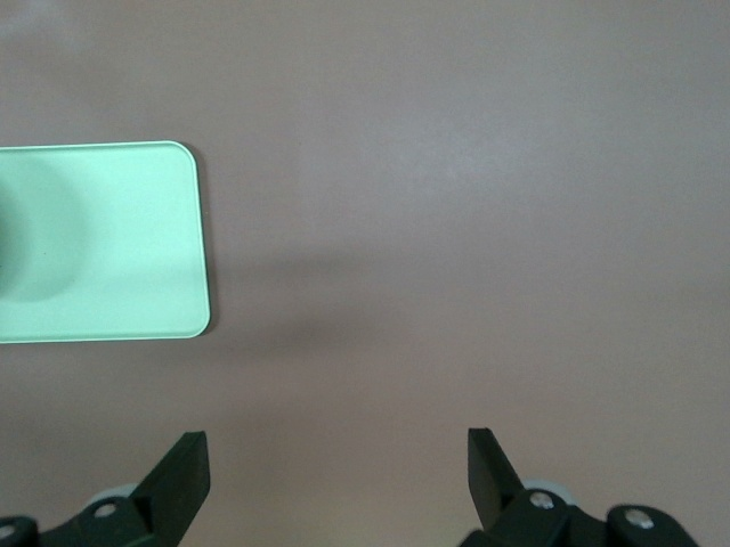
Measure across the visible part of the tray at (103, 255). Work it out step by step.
Physical size ≈ 26.6 cm
Edge pixels: (99, 145), (105, 339)
Size in pixels = √((105 - 99)² + (339 - 145)²) = 194 px
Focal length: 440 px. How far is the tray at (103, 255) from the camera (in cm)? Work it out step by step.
Depth = focal length · physical size / size in pixels = 440 · 26.6 / 194 = 60.3 cm
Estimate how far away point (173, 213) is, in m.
0.590
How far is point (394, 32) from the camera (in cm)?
55.0
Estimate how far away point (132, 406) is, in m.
0.645
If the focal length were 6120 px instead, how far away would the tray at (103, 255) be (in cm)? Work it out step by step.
Depth = focal length · physical size / size in pixels = 6120 · 26.6 / 194 = 839.1 cm
